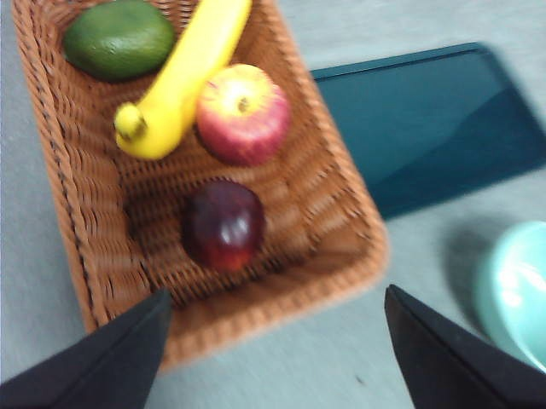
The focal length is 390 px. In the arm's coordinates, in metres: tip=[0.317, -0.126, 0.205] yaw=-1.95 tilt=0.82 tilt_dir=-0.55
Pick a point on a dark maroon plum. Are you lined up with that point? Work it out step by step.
Dark maroon plum: pixel (224, 221)
Going straight down, the gripper lands at: (238, 351)
Offset right in the picture ≈ -0.018 m
Offset up in the picture ≈ 0.069 m
Picture right, in the arm's axes = (cos(yaw), sin(yaw)) = (cos(-1.95), sin(-1.95)) = (-0.370, -0.929)
Picture up, in the arm's axes = (-sin(yaw), cos(yaw)) = (0.929, -0.370)
Move = offset right × picture right + offset up × picture up = -0.018 × (-0.370, -0.929) + 0.069 × (0.929, -0.370) = (0.071, -0.009) m
New position = tip + move = (0.317, -0.126) + (0.071, -0.009) = (0.388, -0.135) m
Distance to move = √(0.071² + (-0.009)²) = 0.072 m
Lined up (within 0.02 m)? 0.072 ≥ 0.02, so no
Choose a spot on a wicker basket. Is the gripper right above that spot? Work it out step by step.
Wicker basket: pixel (118, 202)
Going straight down, the gripper lands at: (238, 351)
Offset right in the picture ≈ -0.095 m
Offset up in the picture ≈ 0.100 m
Picture right, in the arm's axes = (cos(yaw), sin(yaw)) = (cos(-1.95), sin(-1.95)) = (-0.370, -0.929)
Picture up, in the arm's axes = (-sin(yaw), cos(yaw)) = (0.929, -0.370)
Move = offset right × picture right + offset up × picture up = -0.095 × (-0.370, -0.929) + 0.100 × (0.929, -0.370) = (0.128, 0.051) m
New position = tip + move = (0.317, -0.126) + (0.128, 0.051) = (0.445, -0.075) m
Distance to move = √(0.128² + 0.051²) = 0.138 m
Lined up (within 0.02 m)? 0.138 ≥ 0.02, so no
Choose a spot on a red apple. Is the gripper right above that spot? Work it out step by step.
Red apple: pixel (243, 110)
Going straight down, the gripper lands at: (238, 351)
Offset right in the picture ≈ -0.009 m
Offset up in the picture ≈ 0.153 m
Picture right, in the arm's axes = (cos(yaw), sin(yaw)) = (cos(-1.95), sin(-1.95)) = (-0.370, -0.929)
Picture up, in the arm's axes = (-sin(yaw), cos(yaw)) = (0.929, -0.370)
Move = offset right × picture right + offset up × picture up = -0.009 × (-0.370, -0.929) + 0.153 × (0.929, -0.370) = (0.145, -0.048) m
New position = tip + move = (0.317, -0.126) + (0.145, -0.048) = (0.462, -0.174) m
Distance to move = √(0.145² + (-0.048)²) = 0.153 m
Lined up (within 0.02 m)? 0.153 ≥ 0.02, so no
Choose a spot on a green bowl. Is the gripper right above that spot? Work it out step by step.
Green bowl: pixel (510, 280)
Going straight down, the gripper lands at: (238, 351)
Offset right in the picture ≈ 0.243 m
Offset up in the picture ≈ 0.062 m
Picture right, in the arm's axes = (cos(yaw), sin(yaw)) = (cos(-1.95), sin(-1.95)) = (-0.370, -0.929)
Picture up, in the arm's axes = (-sin(yaw), cos(yaw)) = (0.929, -0.370)
Move = offset right × picture right + offset up × picture up = 0.243 × (-0.370, -0.929) + 0.062 × (0.929, -0.370) = (-0.032, -0.249) m
New position = tip + move = (0.317, -0.126) + (-0.032, -0.249) = (0.285, -0.375) m
Distance to move = √((-0.032)² + (-0.249)²) = 0.251 m
Lined up (within 0.02 m)? 0.251 ≥ 0.02, so no
